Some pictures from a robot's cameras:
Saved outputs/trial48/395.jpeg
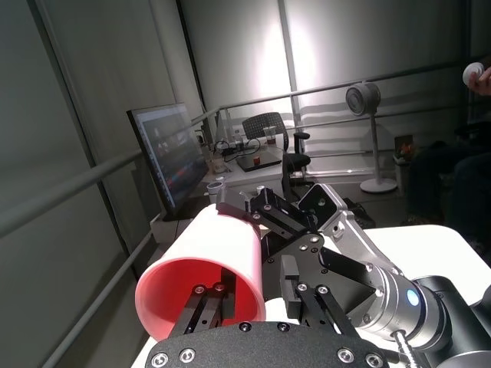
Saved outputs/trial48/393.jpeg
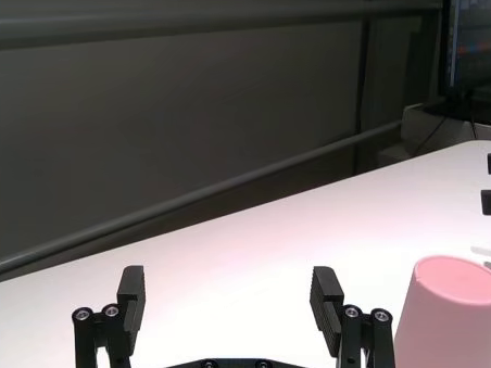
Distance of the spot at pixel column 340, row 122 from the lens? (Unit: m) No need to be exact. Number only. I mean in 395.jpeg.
3.1
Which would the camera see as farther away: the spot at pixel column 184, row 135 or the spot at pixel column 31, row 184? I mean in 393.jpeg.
spot at pixel column 184, row 135
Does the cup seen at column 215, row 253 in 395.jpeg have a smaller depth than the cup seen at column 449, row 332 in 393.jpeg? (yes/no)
yes
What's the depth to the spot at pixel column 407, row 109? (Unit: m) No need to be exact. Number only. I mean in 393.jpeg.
1.3
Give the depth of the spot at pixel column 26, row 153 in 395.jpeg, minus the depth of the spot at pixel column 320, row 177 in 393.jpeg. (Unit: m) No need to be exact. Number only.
-0.5
